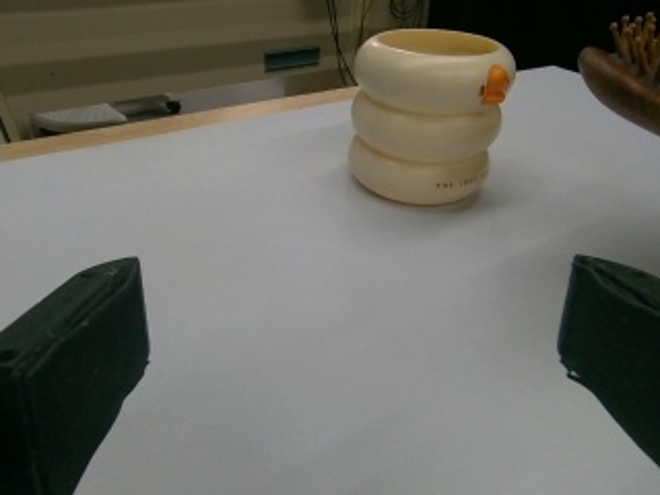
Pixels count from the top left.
> Please verify whether the lens is less than 17 centimeters from the cream cup.
Nope
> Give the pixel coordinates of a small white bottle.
I can't see the small white bottle here.
> Are the camera and the surface at (510, 188) separated by more than 66 centimeters?
Nope
